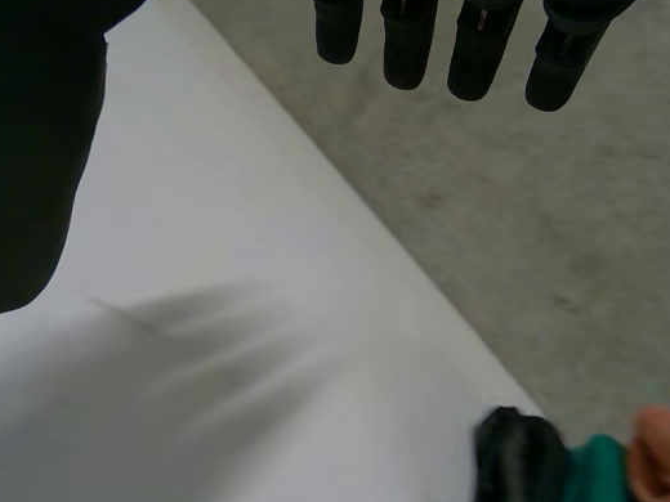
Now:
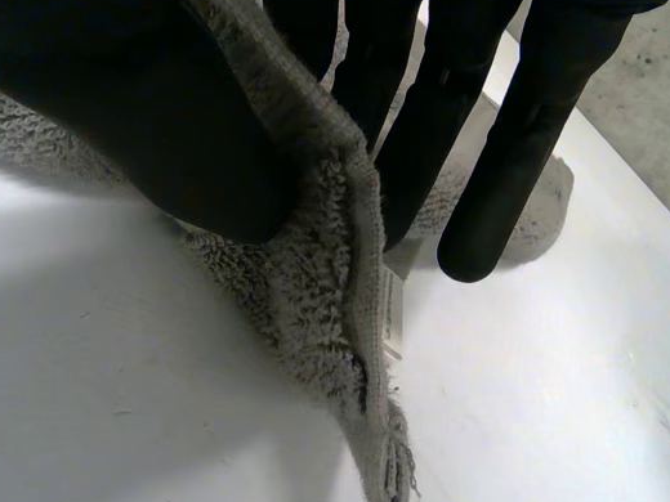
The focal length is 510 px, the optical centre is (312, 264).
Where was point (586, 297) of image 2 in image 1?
[369, 394]
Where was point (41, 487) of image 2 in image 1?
out of view
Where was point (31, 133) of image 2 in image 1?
out of view
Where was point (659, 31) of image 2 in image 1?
[441, 176]
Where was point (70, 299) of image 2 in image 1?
out of view
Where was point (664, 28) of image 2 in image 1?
[444, 174]
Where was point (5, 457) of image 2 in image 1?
out of view
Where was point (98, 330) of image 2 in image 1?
out of view
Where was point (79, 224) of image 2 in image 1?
out of view
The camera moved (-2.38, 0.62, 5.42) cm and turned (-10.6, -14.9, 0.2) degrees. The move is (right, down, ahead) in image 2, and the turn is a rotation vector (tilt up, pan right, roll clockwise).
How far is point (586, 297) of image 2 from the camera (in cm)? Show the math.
Same point in image 1: (369, 394)
Lens distortion: small
Without the rotation = (369, 394) rotated by (10.6, 14.9, -0.2) degrees = (507, 301)
Parallax in x = 507 − 586 = -79 px
Pixels from centre = 507 − 312 = 195 px
Depth = (focal length × move right − pixels from centre × move ahead) / parallax = (510 × (-2.38) − 195 × 5.42) / (-79) = (-1213.8 − 1056.9) / (-79) = -2270.7 / (-79) = 28.7 cm
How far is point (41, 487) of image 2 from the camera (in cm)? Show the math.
Same point in image 1: out of view, so can't triangulate
Depth ≈ 9.5 cm
